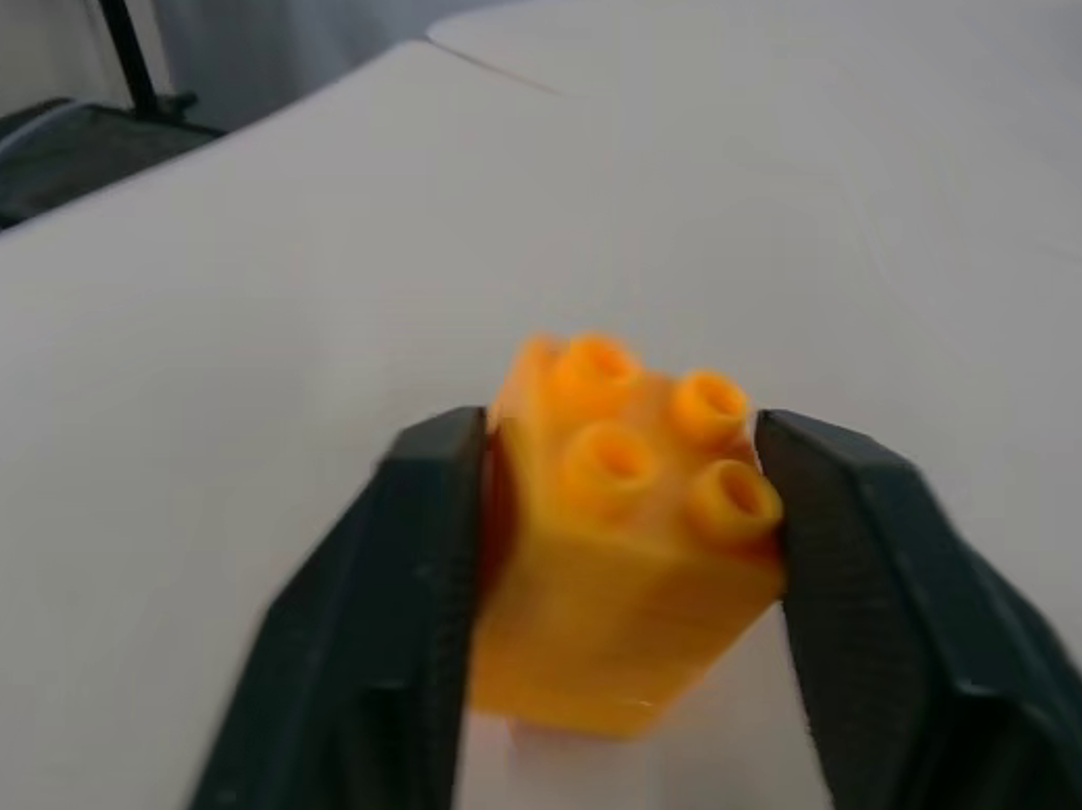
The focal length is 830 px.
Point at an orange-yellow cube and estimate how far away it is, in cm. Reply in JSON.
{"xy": [621, 533], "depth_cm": 8.5}
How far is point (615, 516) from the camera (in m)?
0.085
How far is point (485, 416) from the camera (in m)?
0.101
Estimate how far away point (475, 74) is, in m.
0.291
